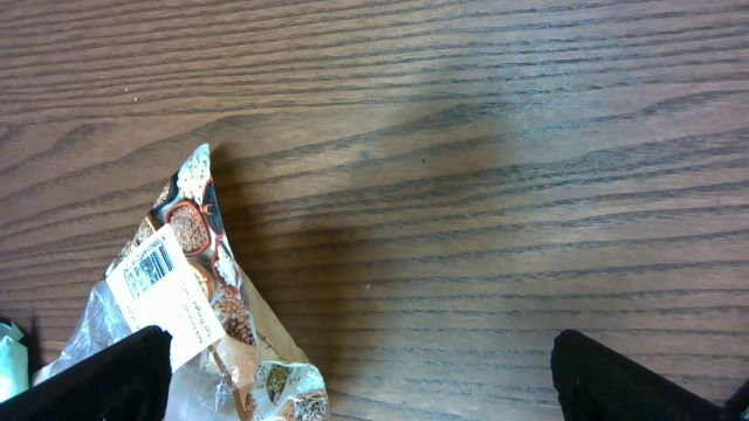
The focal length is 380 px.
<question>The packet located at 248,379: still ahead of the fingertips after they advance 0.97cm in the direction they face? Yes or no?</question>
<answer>yes</answer>
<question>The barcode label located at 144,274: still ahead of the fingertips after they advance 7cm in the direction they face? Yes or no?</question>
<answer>no</answer>
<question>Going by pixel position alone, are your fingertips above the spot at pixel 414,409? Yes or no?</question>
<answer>yes</answer>
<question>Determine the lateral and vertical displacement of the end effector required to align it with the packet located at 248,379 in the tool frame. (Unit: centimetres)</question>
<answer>left 4.3cm, down 3.8cm</answer>
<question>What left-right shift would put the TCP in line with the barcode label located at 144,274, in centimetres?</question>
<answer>left 8.8cm</answer>
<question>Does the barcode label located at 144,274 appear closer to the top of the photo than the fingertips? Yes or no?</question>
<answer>yes</answer>
